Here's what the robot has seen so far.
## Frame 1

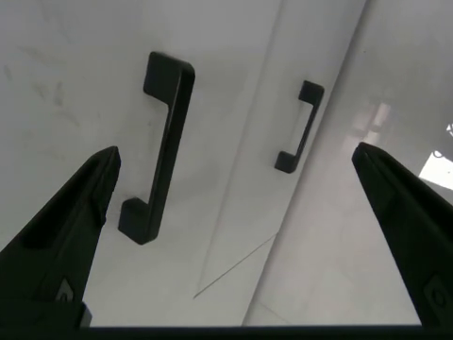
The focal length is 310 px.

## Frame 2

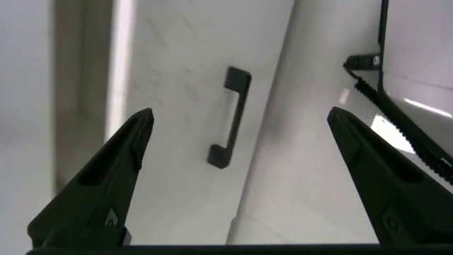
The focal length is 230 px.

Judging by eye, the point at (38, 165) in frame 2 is 20 cm from the camera.
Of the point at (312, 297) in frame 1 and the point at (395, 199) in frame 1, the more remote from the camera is the point at (312, 297) in frame 1.
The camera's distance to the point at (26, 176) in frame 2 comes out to 20 cm.
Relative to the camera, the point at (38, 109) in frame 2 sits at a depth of 19 cm.
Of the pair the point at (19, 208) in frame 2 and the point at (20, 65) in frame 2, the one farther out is the point at (19, 208) in frame 2.
